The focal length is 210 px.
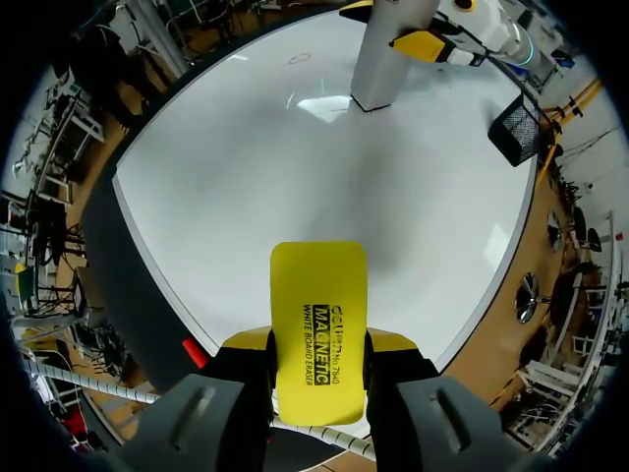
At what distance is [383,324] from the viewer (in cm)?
18.7

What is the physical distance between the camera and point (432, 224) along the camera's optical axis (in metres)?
0.199

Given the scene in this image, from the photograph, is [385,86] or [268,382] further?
[385,86]

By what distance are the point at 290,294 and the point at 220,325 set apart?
14.4 centimetres

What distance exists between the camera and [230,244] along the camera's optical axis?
20.3 centimetres

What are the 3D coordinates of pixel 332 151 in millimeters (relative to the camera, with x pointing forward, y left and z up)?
(213, -14, 97)

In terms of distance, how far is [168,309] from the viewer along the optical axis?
195 millimetres

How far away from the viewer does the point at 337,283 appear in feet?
0.338

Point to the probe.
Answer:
(386, 54)

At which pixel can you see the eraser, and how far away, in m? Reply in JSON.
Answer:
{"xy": [316, 330], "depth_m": 0.096}

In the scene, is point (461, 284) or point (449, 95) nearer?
point (461, 284)

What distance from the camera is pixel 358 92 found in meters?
0.203

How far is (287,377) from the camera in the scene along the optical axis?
8.9 centimetres

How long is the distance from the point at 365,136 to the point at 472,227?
6.56 inches

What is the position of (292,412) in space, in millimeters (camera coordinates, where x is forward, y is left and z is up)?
(83, 15, -93)

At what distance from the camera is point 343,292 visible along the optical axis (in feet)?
0.335

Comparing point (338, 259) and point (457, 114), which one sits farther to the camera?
point (457, 114)

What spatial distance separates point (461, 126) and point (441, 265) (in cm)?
20.9

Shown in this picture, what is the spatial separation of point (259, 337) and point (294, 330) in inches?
0.69
